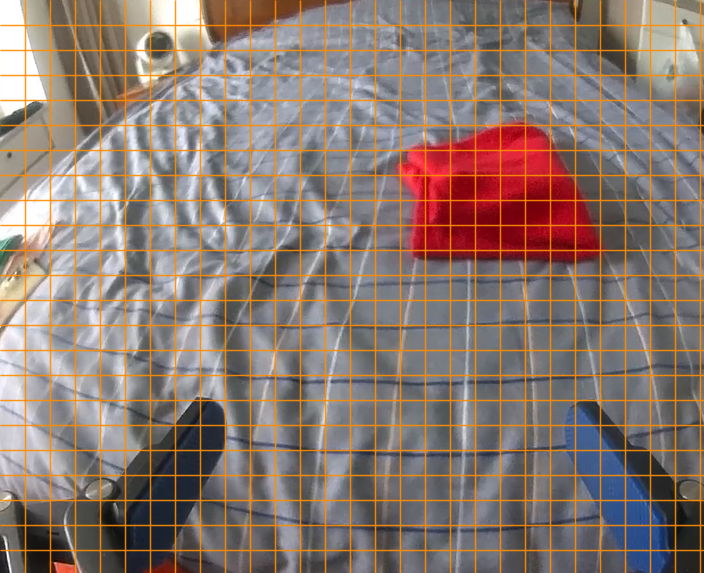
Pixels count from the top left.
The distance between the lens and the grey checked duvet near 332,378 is 290 mm.
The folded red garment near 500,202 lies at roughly 346 mm from the camera.
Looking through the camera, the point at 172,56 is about 1793 mm away.
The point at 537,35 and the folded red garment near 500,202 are 1185 mm apart.
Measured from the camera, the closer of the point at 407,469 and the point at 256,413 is the point at 407,469.
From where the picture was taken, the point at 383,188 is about 467 mm away.
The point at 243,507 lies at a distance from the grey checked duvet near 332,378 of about 114 mm.
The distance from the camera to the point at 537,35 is 1093 mm.
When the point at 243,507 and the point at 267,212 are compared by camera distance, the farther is the point at 267,212.
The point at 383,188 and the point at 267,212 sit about 138 mm from each other.
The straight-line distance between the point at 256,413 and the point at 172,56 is 2210 mm.
